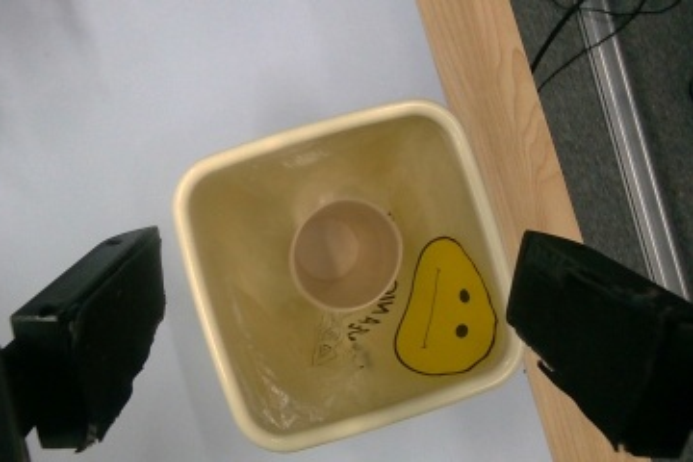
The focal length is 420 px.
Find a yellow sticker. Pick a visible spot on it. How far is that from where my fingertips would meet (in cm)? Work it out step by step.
Where the fingertips would meet: pixel (326, 255), depth ≈ 11.2 cm
Yellow sticker: pixel (445, 332), depth ≈ 25.4 cm
Forward = object depth - fingertip depth = 25.4 - 11.2 = 14.2 cm
Right of the fingertips ≈ 8.4 cm
Down from the fingertips ≈ 5.5 cm
Total distance = sqrt(forward^2 + right^2 + down^2) = sqrt(14.2^2 + 8.4^2 + 5.5^2) = 17.4 cm
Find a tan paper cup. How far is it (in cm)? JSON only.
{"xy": [347, 245], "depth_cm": 35.3}
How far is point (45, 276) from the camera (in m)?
0.35
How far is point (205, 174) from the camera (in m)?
0.21
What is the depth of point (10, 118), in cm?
35.1
